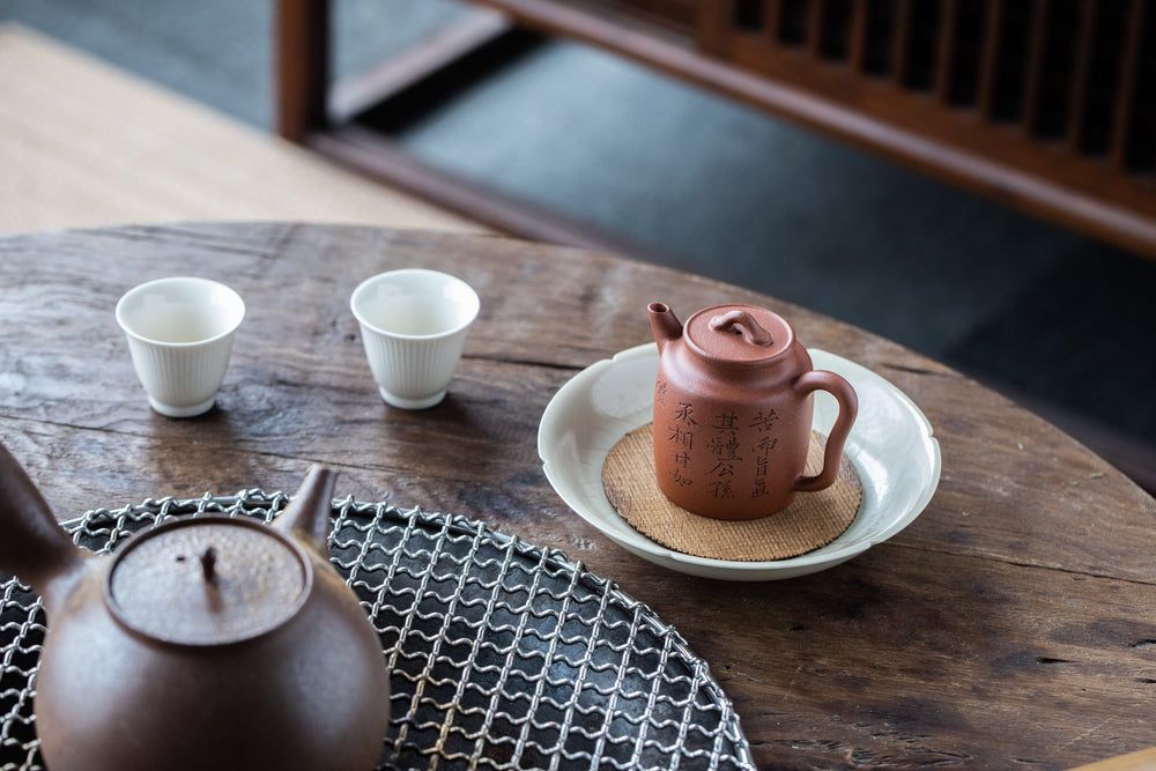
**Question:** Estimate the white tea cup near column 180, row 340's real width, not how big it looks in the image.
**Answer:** 6.4 cm

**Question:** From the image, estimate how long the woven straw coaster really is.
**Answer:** 10.4 cm

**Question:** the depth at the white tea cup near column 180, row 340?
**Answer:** 83.9 cm

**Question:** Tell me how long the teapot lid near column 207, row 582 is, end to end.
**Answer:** 6.7 cm

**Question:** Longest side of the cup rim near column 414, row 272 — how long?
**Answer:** 6.2 cm

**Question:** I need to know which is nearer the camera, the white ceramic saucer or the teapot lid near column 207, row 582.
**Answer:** the teapot lid

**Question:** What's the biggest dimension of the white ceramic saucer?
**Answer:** 17.8 cm

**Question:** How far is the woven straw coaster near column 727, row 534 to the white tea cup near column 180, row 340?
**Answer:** 27.4 cm

